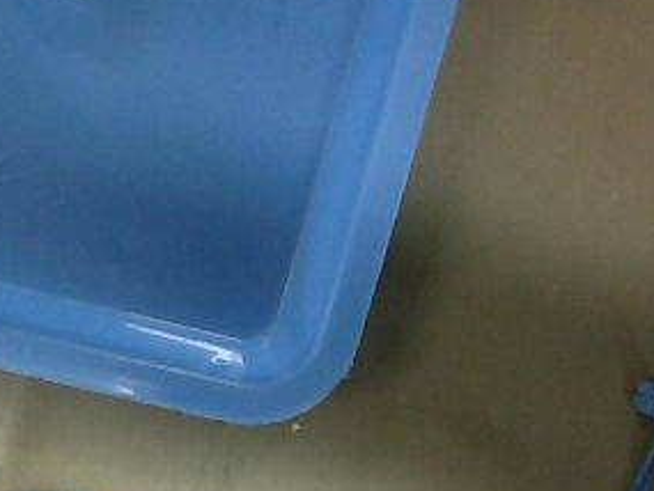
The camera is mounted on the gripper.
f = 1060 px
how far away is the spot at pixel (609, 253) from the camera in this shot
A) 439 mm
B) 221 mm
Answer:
A
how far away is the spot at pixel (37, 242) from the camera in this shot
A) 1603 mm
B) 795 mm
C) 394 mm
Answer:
C
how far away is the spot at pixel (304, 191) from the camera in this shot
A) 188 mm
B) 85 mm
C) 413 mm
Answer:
C
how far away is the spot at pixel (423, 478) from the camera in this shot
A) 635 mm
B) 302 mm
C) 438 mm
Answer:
C
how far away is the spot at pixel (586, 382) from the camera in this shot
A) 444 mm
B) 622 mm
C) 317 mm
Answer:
A
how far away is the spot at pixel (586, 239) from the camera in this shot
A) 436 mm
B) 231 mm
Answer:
A
